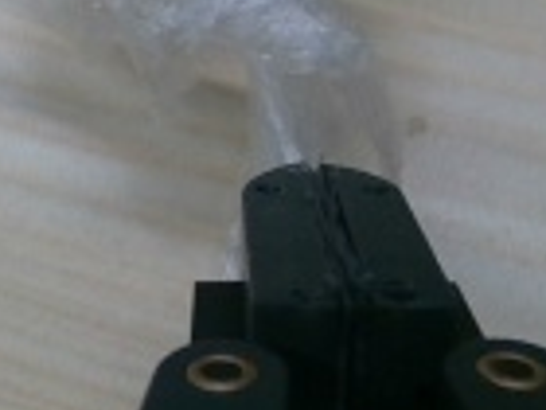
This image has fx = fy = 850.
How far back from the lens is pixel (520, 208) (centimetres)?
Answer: 12.9 centimetres
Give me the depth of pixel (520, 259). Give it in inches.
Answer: 5.0 inches
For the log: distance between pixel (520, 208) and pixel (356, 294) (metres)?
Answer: 0.060 metres
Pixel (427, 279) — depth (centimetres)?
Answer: 7.9 centimetres
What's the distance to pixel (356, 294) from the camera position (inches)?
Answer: 3.0 inches
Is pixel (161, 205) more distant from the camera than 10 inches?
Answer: no
